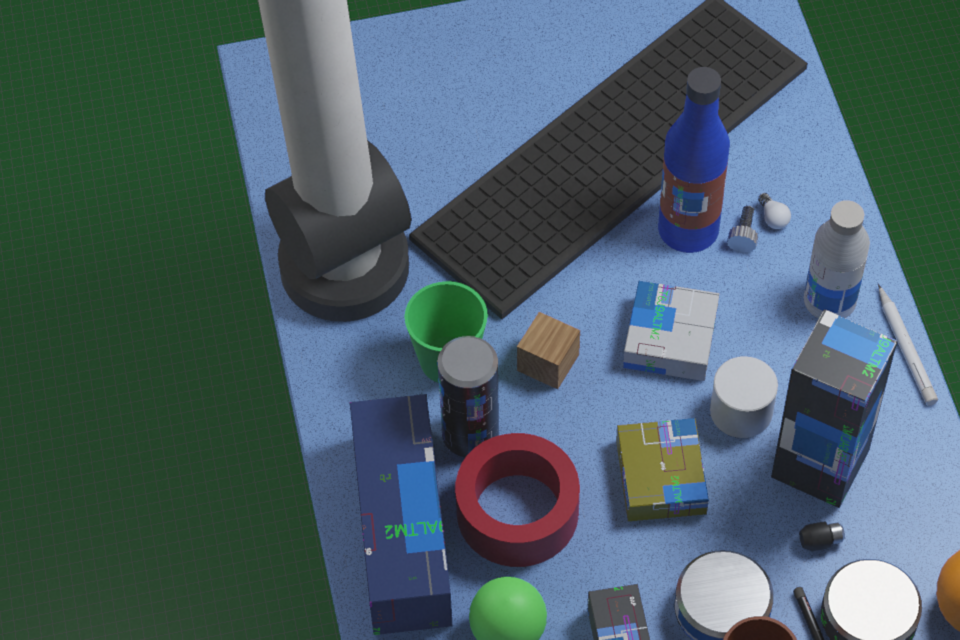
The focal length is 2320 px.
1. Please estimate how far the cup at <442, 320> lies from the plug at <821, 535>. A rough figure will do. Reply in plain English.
0.4 meters
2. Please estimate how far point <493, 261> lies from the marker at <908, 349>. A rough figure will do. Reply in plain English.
0.4 meters
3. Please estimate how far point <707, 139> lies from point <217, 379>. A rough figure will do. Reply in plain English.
1.2 meters
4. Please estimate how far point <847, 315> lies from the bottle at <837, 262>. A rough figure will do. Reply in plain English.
0.1 meters
